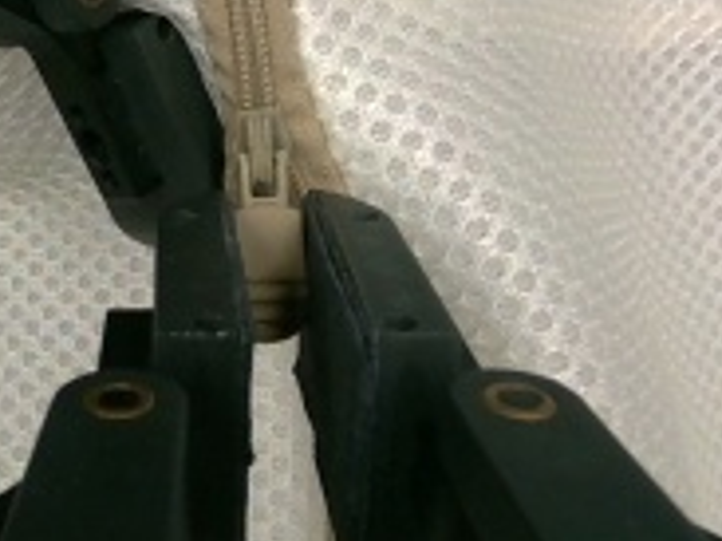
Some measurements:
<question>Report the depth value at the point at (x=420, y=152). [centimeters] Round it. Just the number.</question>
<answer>10</answer>
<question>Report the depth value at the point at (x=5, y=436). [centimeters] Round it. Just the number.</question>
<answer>14</answer>
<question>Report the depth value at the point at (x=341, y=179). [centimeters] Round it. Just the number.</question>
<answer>10</answer>
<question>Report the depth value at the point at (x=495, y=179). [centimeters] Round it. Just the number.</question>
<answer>12</answer>
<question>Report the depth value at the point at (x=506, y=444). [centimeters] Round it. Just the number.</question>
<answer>7</answer>
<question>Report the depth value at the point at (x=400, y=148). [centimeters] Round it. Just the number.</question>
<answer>10</answer>
